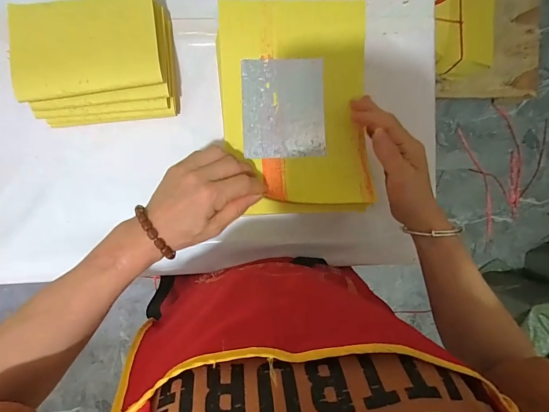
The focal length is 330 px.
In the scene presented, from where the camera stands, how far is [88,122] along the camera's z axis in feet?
1.303

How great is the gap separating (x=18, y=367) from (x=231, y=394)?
185mm

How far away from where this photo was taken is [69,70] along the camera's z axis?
13.66 inches

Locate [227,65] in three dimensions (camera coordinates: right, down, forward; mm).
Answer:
(-51, -150, 358)

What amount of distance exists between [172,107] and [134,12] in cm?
10.3

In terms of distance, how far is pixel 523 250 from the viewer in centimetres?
151.0

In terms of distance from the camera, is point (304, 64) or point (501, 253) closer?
point (304, 64)

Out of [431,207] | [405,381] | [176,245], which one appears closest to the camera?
[405,381]

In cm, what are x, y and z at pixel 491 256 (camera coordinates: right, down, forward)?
(93.8, 22.0, 146.3)

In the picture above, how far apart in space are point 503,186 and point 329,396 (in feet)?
5.185

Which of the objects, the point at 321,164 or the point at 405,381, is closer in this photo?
the point at 405,381

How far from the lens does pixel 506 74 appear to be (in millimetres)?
1333

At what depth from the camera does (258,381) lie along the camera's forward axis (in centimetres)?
17.5

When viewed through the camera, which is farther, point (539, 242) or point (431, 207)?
point (539, 242)

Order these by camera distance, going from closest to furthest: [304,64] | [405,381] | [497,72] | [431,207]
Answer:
[405,381] → [431,207] → [304,64] → [497,72]

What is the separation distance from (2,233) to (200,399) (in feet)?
1.317

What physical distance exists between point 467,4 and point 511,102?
0.493 metres

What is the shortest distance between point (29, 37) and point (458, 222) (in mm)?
1522

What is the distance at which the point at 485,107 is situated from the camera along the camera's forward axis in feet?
4.627

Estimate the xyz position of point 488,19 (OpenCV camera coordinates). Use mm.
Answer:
(667, -583, 1084)

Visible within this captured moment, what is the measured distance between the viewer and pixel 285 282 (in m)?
0.297

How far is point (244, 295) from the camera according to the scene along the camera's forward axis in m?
0.267

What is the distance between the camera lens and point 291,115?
369 millimetres
